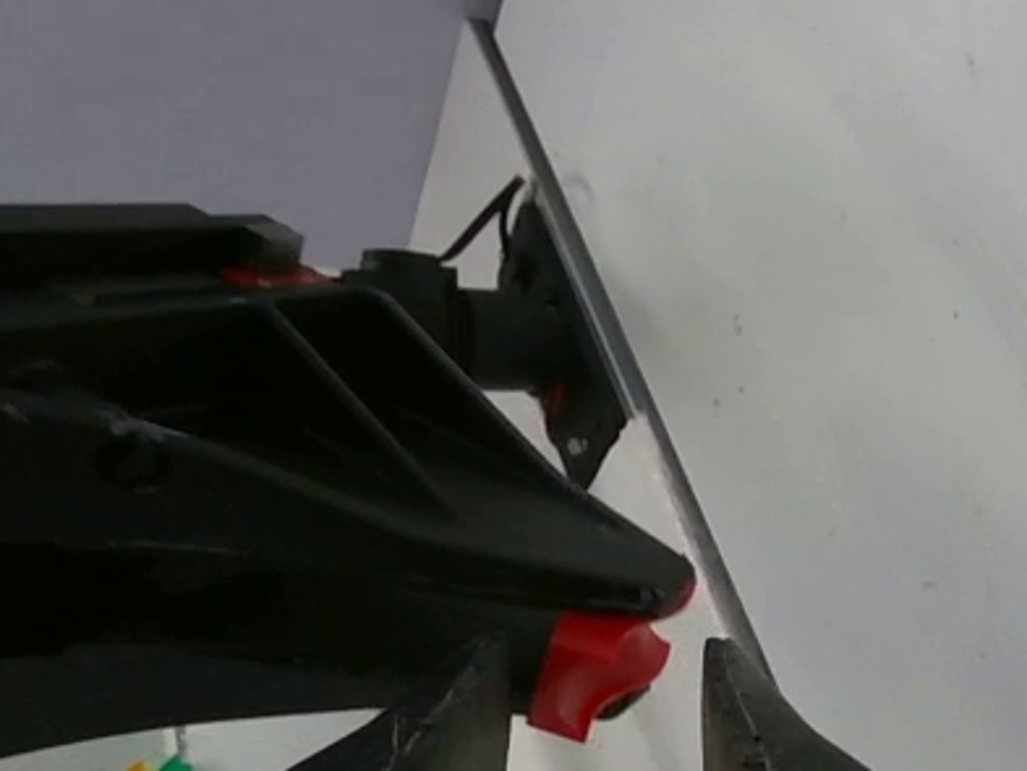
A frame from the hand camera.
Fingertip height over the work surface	0.200 m
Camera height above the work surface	0.262 m
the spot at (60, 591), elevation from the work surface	0.269 m
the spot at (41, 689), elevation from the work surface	0.273 m
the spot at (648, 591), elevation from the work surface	0.190 m
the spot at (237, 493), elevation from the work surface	0.248 m
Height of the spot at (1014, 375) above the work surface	0.000 m
